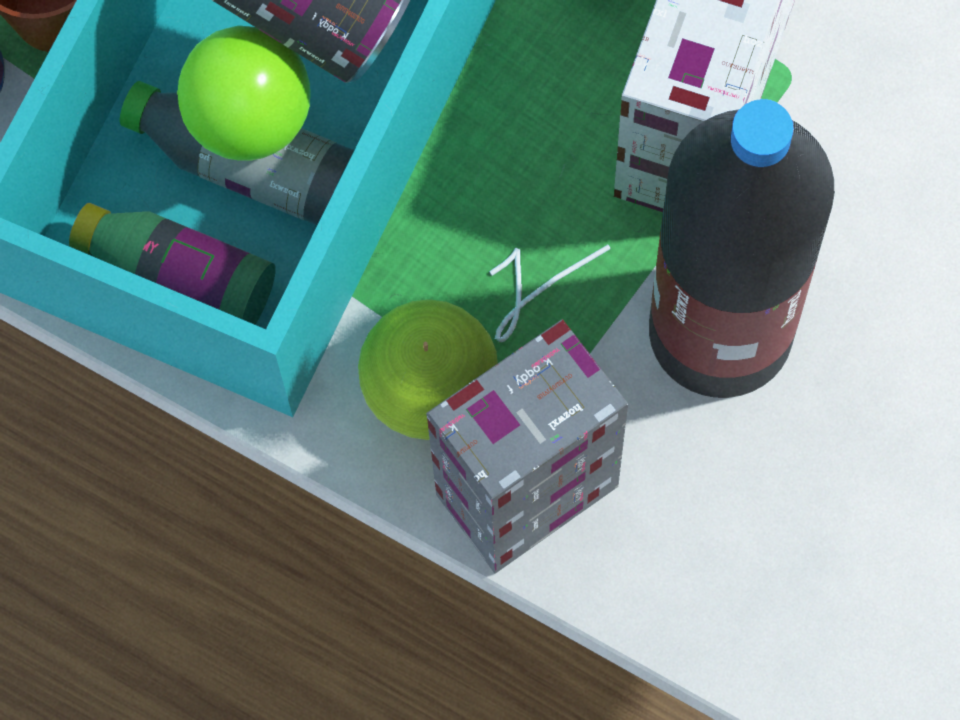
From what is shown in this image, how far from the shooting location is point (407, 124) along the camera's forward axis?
1.625 metres

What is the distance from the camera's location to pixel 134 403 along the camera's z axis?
2540 mm

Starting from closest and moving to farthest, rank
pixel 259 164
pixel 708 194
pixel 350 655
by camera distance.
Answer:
1. pixel 708 194
2. pixel 259 164
3. pixel 350 655

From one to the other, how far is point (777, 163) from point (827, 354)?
11.78 inches

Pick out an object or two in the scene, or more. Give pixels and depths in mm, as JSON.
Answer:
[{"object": "box", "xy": [528, 445], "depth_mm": 1465}]

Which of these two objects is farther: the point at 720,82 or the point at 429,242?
the point at 429,242

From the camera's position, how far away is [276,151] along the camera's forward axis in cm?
161.3

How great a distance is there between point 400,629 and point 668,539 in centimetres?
87.9

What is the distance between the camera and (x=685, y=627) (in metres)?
1.603

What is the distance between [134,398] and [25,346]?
0.116m

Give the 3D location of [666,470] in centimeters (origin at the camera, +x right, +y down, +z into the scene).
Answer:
(11.1, 6.6, 163.3)

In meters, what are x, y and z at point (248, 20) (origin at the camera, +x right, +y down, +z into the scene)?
(-0.133, -0.195, 1.576)

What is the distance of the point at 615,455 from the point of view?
1.556 meters

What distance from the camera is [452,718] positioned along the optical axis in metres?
2.443

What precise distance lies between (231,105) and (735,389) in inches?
13.47

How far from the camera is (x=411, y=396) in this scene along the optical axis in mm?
1578

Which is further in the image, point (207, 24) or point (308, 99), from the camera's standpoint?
point (207, 24)

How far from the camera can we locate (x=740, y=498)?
5.338 feet
